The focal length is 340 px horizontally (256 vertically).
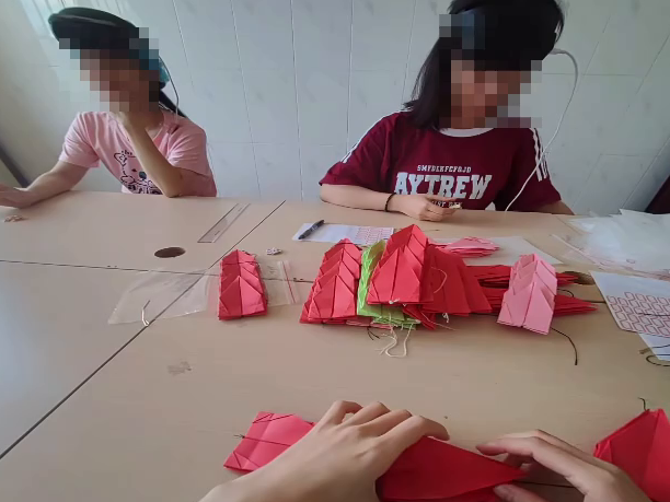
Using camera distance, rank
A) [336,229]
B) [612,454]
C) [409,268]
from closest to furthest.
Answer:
[612,454] < [409,268] < [336,229]

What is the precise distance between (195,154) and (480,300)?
953 mm

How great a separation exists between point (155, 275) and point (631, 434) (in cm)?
62.8

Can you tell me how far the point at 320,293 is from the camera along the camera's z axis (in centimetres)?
44.9

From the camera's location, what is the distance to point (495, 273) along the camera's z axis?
526 millimetres

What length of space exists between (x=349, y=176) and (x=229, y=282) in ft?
1.885

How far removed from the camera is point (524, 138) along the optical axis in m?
0.893

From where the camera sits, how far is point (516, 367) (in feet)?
1.153

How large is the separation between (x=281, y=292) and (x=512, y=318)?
315mm

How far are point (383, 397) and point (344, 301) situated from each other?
0.160 metres

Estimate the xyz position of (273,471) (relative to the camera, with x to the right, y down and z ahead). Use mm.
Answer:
(-40, 186, 196)

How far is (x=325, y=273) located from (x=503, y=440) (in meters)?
0.332

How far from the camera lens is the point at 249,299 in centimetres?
45.9

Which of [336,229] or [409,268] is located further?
[336,229]

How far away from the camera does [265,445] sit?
9.70 inches

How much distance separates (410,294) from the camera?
0.387 m

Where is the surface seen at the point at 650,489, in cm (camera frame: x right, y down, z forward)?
(23.0, 22.9, 21.4)

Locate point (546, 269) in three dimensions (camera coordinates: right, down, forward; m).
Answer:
(0.318, 0.038, 0.510)

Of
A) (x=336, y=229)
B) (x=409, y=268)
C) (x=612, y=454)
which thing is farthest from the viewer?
(x=336, y=229)

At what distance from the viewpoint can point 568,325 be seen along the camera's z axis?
433mm

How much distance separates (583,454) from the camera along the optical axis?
0.201 metres

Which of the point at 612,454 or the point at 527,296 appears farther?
the point at 527,296
